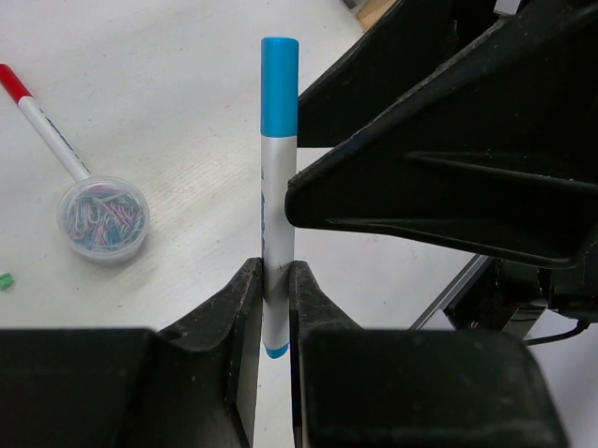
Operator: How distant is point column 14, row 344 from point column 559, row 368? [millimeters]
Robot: About 617 mm.
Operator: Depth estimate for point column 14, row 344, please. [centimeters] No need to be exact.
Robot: About 3 cm.
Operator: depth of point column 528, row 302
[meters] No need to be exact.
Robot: About 0.43 m.
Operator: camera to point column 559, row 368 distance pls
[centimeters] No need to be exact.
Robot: About 49 cm.
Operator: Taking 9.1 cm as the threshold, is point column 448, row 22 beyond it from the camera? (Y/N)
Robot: Y.
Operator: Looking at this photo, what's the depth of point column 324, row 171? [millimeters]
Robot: About 98 mm.
